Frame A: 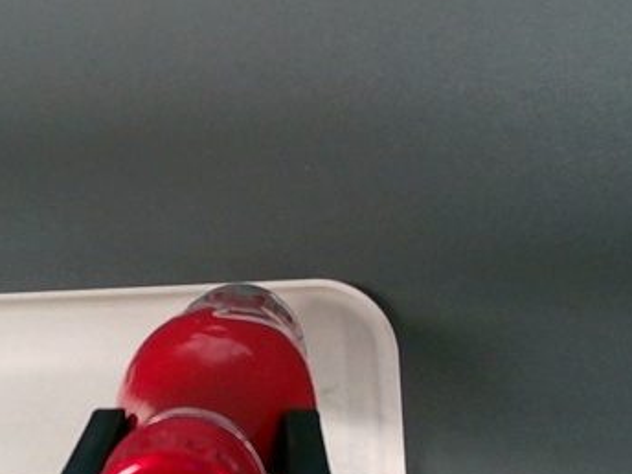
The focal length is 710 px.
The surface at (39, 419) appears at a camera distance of 0.334 m.
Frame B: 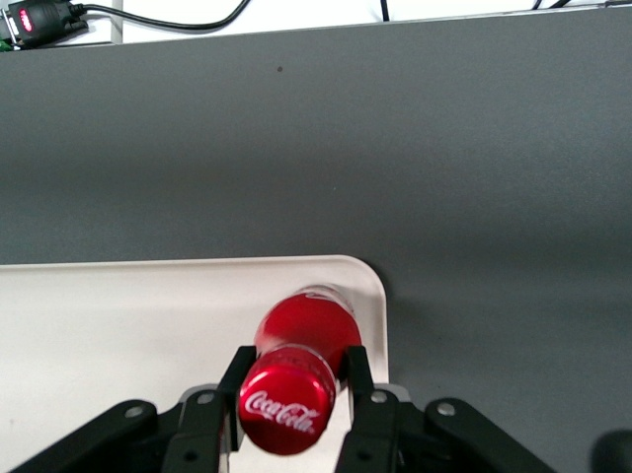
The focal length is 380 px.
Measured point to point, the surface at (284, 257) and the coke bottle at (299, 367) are 0.190 m apart.
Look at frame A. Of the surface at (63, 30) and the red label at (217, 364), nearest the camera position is the red label at (217, 364).
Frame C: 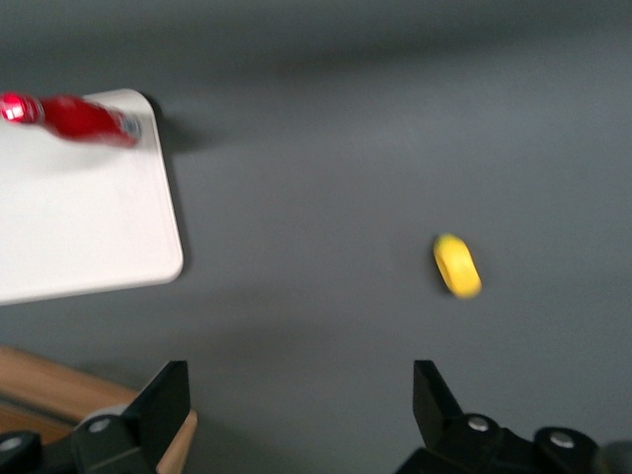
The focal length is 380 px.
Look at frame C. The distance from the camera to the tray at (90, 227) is 0.551 m.
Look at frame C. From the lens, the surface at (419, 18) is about 0.495 m away.
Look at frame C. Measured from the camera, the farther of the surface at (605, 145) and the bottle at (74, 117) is the surface at (605, 145).
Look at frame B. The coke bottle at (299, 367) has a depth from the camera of 0.109 m.
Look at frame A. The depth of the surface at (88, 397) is 0.334 m.
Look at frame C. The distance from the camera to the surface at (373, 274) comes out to 0.549 m.
